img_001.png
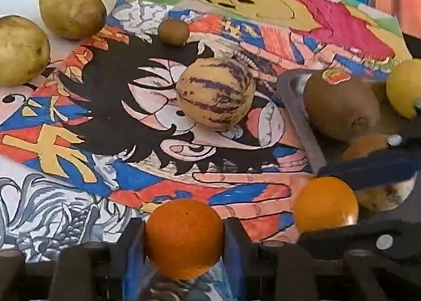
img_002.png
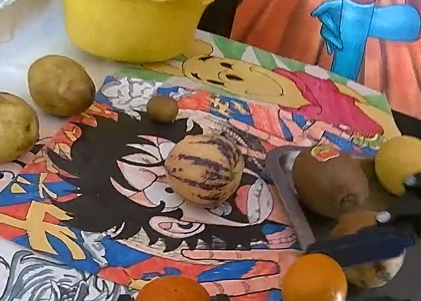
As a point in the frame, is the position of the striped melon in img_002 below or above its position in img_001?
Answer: below
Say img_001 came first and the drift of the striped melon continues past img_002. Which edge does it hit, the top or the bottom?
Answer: the bottom
